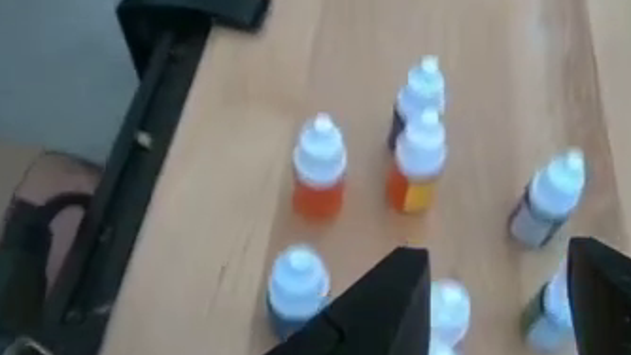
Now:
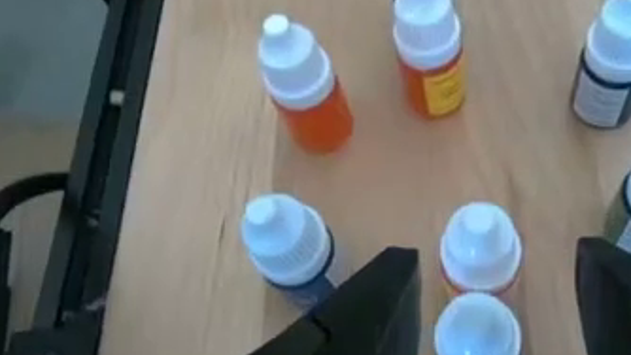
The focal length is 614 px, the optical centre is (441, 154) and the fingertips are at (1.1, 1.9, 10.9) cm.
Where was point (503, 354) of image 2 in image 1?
out of view
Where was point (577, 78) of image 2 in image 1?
[517, 208]
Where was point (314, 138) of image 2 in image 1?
[315, 212]
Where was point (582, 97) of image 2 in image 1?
[519, 222]
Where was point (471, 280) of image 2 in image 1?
[435, 335]
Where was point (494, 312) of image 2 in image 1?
out of view
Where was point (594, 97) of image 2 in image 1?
[527, 224]
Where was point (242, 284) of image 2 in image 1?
[232, 317]
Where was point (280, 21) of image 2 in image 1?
[328, 124]
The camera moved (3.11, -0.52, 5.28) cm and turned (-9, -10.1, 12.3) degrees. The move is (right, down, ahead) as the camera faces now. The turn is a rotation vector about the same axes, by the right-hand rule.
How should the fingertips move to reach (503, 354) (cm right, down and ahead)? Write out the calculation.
Match in image 1: out of view, so can't triangulate
Estimated depth ≈ 12.2 cm
Right of the camera = (x − centre x) × depth / focal length = (503 − 441) × 12.2 / 614 = 1.2 cm
Down from the camera = (y − centre y) × depth / focal length = (354 − 154) × 12.2 / 614 = 4.0 cm
From the fingertips = (right, down, depth) − fingertips = (1.2, 4.0, 12.2) − (1.1, 1.9, 10.9) = (0.1, 2.1, 1.3) cm
Would closing now pinch that exact spot? no
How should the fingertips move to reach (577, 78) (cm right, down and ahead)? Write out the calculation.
Match in image 1: (517, 208)
Lens distortion: small
With the camera's turn undone = (517, 208) rotated by (9, 10.1, -12.3) degrees = (630, 82)
Shift in x = 630 − 577 = 53 px
Pixels from centre = 630 − 441 = 189 px
Depth = (focal length × move right − pixels from centre × move ahead) / shift = (614 × 3.11 − 189 × 5.28) / 53 = (1909.54 − 997.92) / 53 = 911.62 / 53 = 17.2 cm
Right of the camera = (x − centre x) × depth / focal length = (577 − 441) × 17.2 / 614 = 3.8 cm
Down from the camera = (y − centre y) × depth / focal length = (78 − 154) × 17.2 / 614 = -2.1 cm
From the fingertips = (right, down, depth) − fingertips = (3.8, -2.1, 17.2) − (1.1, 1.9, 10.9) = (2.7, -4.0, 6.3) cm
Would closing now pinch that exact spot? no
